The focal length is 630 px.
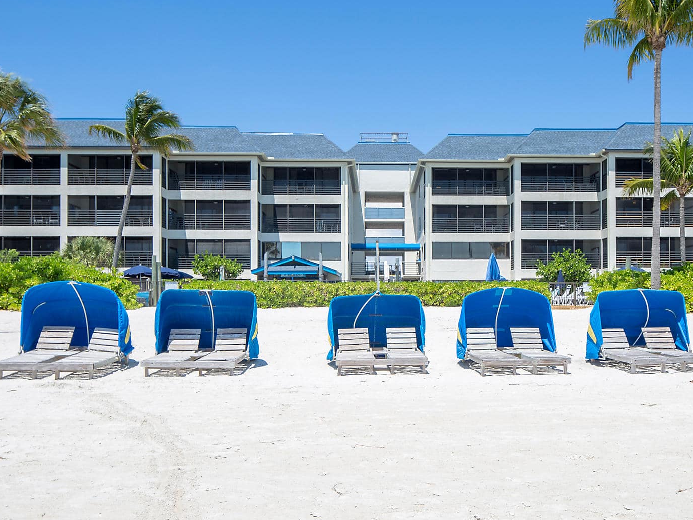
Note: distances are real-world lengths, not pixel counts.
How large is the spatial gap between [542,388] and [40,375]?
323 inches

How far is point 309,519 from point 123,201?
140 feet

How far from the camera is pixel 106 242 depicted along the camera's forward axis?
1535 inches

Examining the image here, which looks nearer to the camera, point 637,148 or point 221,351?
point 221,351

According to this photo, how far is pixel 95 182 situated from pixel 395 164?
2366cm

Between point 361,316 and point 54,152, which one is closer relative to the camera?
point 361,316

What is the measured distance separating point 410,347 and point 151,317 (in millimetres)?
13094

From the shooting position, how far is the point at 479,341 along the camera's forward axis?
11.7 m

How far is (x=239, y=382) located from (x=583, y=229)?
124ft

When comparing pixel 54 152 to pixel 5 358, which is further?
pixel 54 152

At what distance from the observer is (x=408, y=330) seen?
1191cm

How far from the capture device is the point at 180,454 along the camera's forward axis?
632cm

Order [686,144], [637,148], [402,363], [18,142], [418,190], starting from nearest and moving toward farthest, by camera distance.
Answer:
[402,363]
[18,142]
[686,144]
[637,148]
[418,190]

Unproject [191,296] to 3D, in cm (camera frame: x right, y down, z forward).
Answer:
(-290, 69, 1212)

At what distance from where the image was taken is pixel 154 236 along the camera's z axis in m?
42.9

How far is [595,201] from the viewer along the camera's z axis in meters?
43.1

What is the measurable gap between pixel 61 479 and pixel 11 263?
2452 cm

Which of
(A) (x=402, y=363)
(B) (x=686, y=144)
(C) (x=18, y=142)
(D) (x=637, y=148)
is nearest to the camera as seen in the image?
(A) (x=402, y=363)

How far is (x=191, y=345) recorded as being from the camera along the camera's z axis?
476 inches

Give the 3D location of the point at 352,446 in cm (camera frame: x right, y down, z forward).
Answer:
(7, 189, 645)

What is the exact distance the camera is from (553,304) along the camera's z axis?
89.7 feet

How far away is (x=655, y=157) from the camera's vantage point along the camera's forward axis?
76.0 ft

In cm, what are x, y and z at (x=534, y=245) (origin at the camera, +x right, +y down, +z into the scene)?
(1319, -103, 4339)
